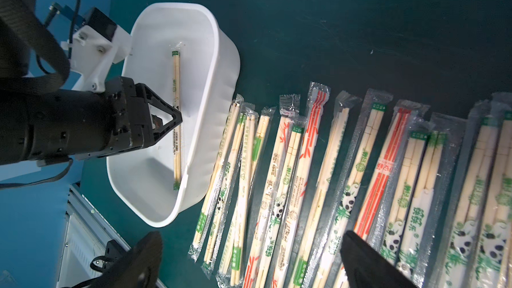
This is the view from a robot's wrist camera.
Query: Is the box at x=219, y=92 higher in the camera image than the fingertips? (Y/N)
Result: Y
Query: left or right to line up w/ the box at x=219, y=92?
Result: Left
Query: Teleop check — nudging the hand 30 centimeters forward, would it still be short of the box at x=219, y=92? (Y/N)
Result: N
